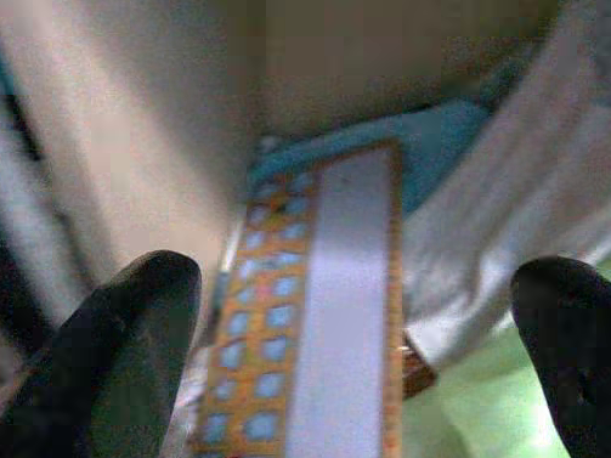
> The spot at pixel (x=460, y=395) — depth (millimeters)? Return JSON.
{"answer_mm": 332}
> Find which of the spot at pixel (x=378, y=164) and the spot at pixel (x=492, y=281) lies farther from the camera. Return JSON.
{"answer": "spot at pixel (x=378, y=164)"}
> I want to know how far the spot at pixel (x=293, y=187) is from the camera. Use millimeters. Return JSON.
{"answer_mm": 557}
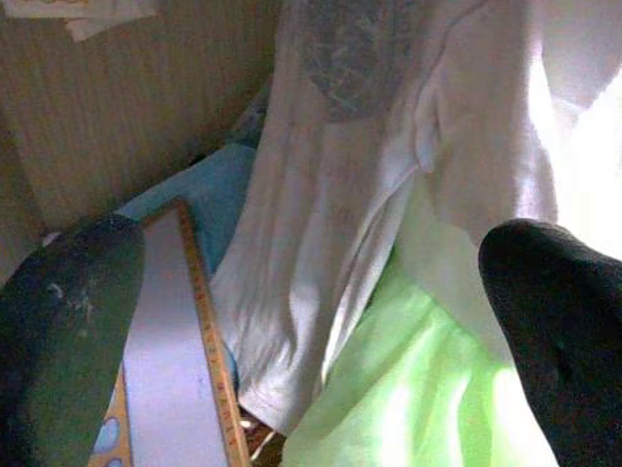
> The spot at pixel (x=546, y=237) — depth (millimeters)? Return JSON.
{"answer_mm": 91}
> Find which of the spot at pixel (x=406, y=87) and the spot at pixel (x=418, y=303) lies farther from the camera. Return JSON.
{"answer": "spot at pixel (x=418, y=303)"}
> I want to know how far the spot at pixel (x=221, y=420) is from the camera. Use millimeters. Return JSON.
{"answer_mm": 426}
